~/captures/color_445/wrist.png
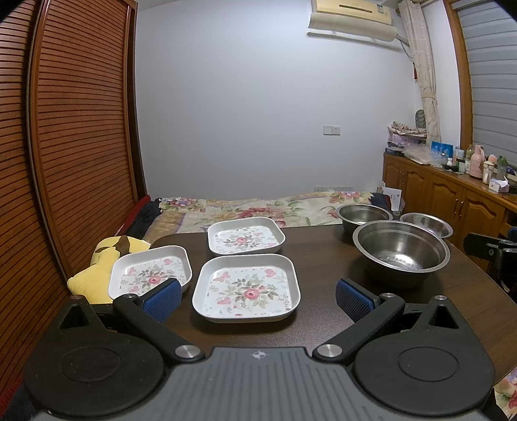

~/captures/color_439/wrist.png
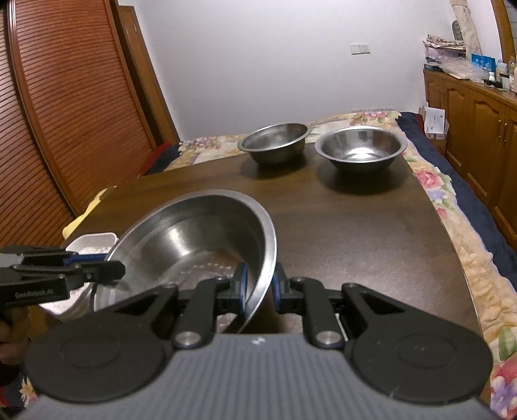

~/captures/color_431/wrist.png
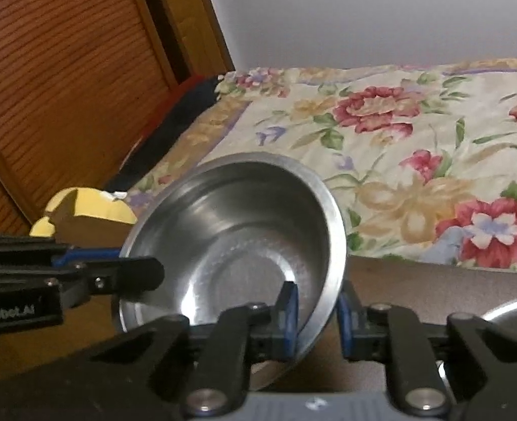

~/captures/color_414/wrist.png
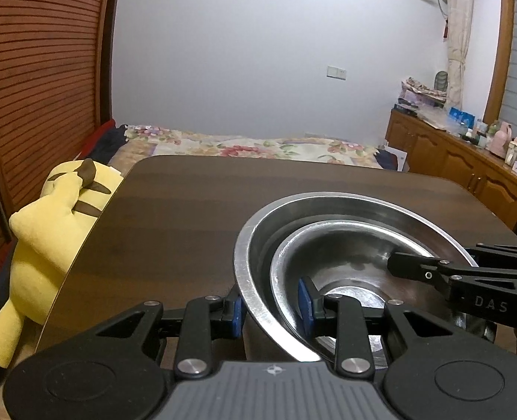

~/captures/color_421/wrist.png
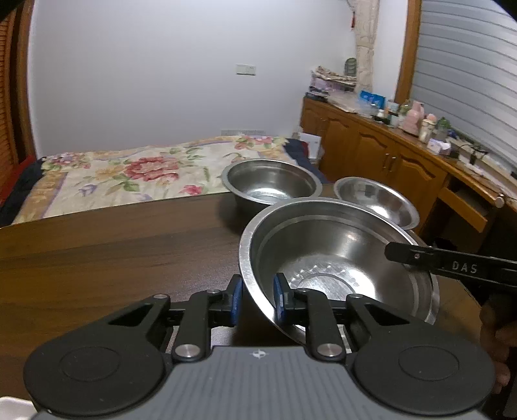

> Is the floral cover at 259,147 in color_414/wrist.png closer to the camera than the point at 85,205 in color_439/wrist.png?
No
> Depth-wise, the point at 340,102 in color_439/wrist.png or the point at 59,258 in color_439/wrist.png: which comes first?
The point at 59,258 in color_439/wrist.png
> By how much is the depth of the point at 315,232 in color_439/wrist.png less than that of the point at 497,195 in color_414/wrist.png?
0.86 metres
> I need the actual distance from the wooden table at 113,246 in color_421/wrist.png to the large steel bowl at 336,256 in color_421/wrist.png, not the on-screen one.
0.25 metres
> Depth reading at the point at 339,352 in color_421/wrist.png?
0.06 metres
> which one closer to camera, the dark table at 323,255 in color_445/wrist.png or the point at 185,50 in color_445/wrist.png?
The dark table at 323,255 in color_445/wrist.png
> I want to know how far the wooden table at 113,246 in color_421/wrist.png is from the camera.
0.24 metres
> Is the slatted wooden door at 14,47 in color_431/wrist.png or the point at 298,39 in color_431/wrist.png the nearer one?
The slatted wooden door at 14,47 in color_431/wrist.png
